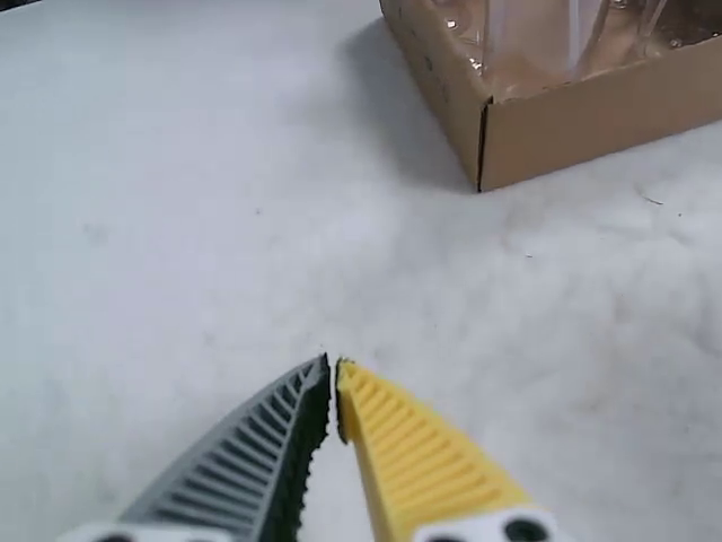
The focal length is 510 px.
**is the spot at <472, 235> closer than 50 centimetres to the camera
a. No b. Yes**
b. Yes

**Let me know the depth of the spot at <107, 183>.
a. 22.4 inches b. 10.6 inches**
b. 10.6 inches

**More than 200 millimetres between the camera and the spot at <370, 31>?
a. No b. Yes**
b. Yes

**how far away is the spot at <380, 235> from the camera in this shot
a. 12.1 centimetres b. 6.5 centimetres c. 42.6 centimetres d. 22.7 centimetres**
d. 22.7 centimetres

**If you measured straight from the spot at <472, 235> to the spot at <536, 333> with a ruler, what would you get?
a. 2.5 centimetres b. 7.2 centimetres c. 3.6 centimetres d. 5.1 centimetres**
d. 5.1 centimetres

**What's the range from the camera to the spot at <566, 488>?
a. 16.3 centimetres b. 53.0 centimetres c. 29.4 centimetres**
a. 16.3 centimetres

